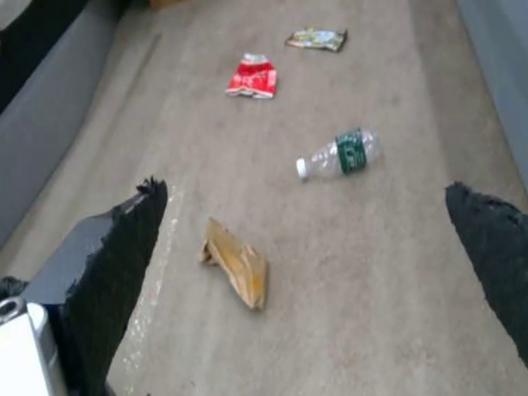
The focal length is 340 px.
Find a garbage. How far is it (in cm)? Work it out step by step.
Pixel: (245, 265)
Edges: (205, 233), (265, 290)
Span in pixels = sqrt((265 - 205)^2 + (290 - 233)^2) = 83 px
Real span: about 15.5 cm
Depth = focal length * real span / span in pixels = 340 * 15.5 / 83 = 63.5 cm
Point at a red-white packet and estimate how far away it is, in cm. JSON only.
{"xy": [254, 80], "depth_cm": 99.5}
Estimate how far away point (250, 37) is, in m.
1.187
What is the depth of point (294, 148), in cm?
82.3
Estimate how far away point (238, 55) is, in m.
1.144
